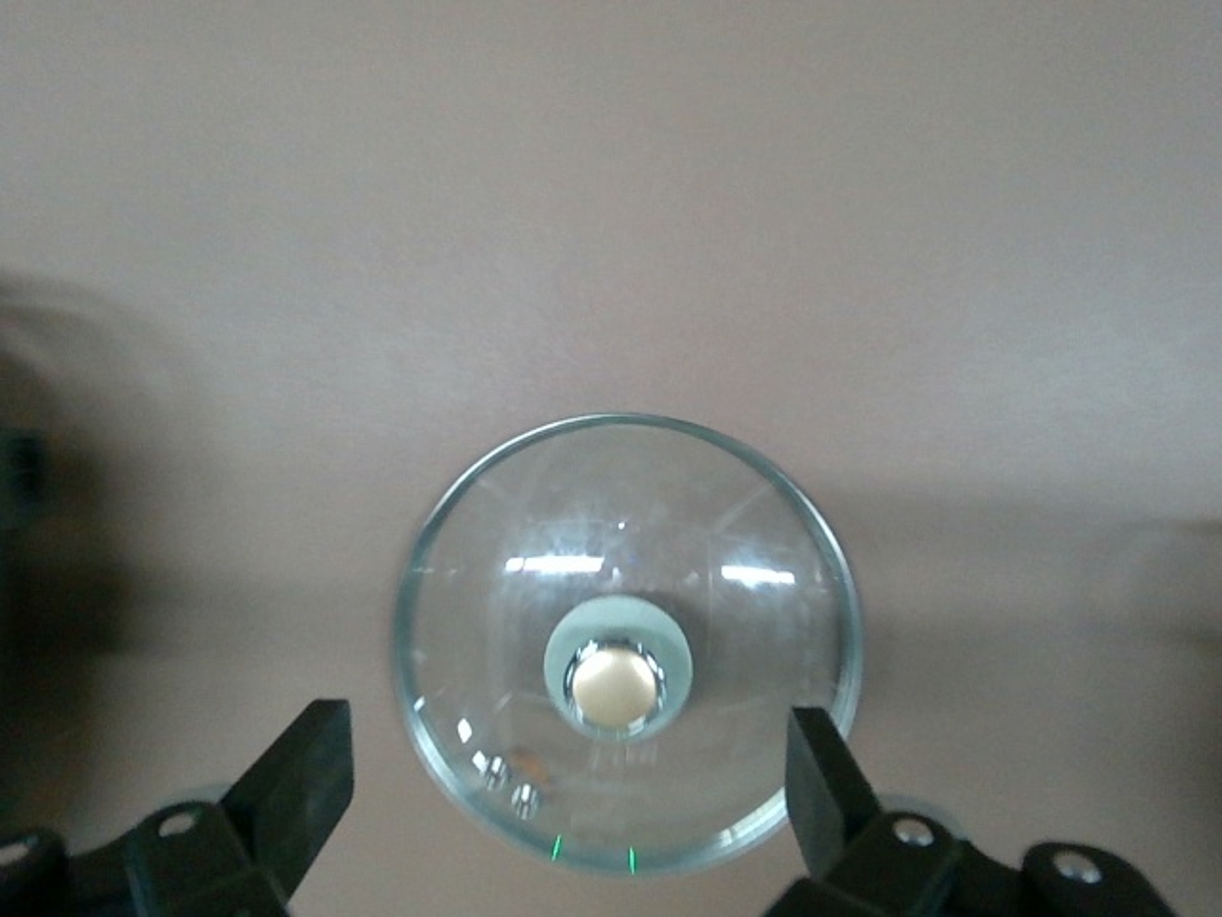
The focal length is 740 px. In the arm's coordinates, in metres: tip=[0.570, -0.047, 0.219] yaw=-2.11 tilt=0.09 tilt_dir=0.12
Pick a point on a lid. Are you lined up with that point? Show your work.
Lid: pixel (573, 535)
Spot straight below the gripper: (622, 580)
Gap right in the image ~ -0.025 m
Gap up in the image ~ 0.024 m
Image right, in the arm's axes = (cos(yaw), sin(yaw)) = (cos(-2.11), sin(-2.11)) = (-0.513, -0.858)
Image up, in the arm's axes = (-sin(yaw), cos(yaw)) = (0.858, -0.513)
Move = gap right * image right + gap up * image up = -0.025 * (-0.513, -0.858) + 0.024 * (0.858, -0.513) = (0.033, 0.009) m
Goal = tip + move = (0.570, -0.047) + (0.033, 0.009) = (0.603, -0.038) m
Length of the move = sqrt(0.033**2 + 0.009**2) = 0.034 m
Lined up (within 0.02 m)? 0.034 >= 0.02, so no
